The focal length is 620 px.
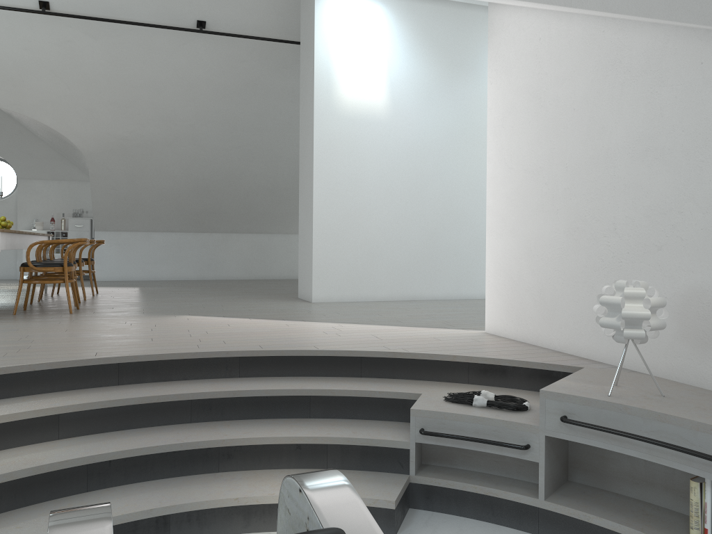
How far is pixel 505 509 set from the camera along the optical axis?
3.01 m

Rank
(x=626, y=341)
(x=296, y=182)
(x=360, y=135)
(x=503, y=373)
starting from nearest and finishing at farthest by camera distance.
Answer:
(x=626, y=341) → (x=503, y=373) → (x=360, y=135) → (x=296, y=182)

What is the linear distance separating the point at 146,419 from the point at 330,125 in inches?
186

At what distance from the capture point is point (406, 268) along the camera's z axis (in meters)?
7.71

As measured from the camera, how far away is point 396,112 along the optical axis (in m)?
7.66

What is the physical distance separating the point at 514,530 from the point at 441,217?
5.22 metres

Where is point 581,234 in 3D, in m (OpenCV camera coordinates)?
(1.40, -0.09, 3.81)

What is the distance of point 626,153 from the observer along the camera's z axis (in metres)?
3.46

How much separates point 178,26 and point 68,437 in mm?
6421

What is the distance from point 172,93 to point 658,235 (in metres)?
7.58

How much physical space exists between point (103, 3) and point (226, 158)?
10.5ft

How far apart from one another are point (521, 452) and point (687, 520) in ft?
2.42

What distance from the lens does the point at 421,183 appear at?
25.5 ft

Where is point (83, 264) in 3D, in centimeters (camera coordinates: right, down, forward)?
(-328, 19, 744)

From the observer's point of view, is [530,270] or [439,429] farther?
[530,270]

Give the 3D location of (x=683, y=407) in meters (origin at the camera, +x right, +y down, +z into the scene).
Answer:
(1.39, 0.67, 2.62)

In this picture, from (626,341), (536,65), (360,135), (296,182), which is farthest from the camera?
(296,182)

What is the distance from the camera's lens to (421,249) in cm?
778

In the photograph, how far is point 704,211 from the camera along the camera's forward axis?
298 cm

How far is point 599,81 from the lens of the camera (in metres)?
3.67

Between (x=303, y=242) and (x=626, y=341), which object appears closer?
(x=626, y=341)

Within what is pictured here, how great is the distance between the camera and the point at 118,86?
28.9 ft

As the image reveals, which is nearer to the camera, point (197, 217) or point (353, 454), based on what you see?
point (353, 454)
